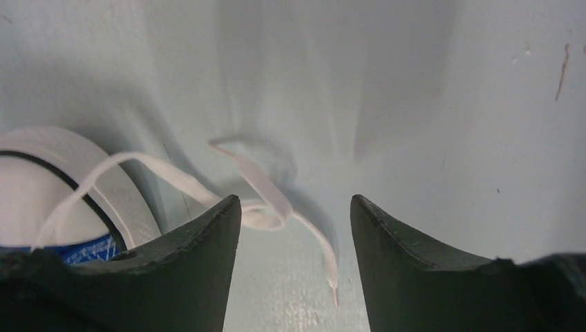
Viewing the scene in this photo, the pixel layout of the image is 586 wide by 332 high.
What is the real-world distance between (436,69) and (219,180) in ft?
0.425

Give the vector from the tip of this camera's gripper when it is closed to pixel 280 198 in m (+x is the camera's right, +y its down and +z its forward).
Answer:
(-0.008, 0.001, 0.025)

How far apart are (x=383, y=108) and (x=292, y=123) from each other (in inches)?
1.89

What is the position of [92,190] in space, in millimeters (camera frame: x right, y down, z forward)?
(-103, 12, 150)

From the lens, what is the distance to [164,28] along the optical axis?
0.492ft

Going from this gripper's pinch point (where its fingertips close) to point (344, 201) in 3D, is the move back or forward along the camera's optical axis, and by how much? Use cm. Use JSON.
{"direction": "forward", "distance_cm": 2.2}

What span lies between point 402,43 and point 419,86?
0.073 feet

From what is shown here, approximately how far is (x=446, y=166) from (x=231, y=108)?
0.120 m

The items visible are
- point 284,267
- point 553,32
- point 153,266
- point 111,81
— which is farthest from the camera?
point 284,267

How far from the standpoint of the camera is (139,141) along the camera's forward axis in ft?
0.561

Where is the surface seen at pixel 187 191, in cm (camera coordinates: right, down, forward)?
(-6.5, 1.5, 17.8)

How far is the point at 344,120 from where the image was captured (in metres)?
0.157

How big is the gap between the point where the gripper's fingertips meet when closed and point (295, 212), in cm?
2.8

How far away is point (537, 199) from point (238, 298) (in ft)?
0.620

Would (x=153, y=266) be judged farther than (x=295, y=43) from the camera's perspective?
No

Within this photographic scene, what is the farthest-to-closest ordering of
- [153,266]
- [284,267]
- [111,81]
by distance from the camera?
[284,267], [111,81], [153,266]

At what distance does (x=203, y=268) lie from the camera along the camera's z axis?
0.298ft

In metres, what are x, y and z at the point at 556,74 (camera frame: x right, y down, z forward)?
(0.125, -0.044, 0.141)

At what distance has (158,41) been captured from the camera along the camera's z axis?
0.152 meters

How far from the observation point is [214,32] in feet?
0.488

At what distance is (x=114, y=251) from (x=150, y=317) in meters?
0.124

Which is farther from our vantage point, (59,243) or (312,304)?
(312,304)

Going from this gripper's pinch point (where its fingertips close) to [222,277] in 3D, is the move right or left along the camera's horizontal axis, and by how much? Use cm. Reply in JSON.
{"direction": "left", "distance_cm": 2.7}

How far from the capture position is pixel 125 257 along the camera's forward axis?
0.077m

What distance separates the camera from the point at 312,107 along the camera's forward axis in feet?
0.511

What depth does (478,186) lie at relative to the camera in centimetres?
16.1
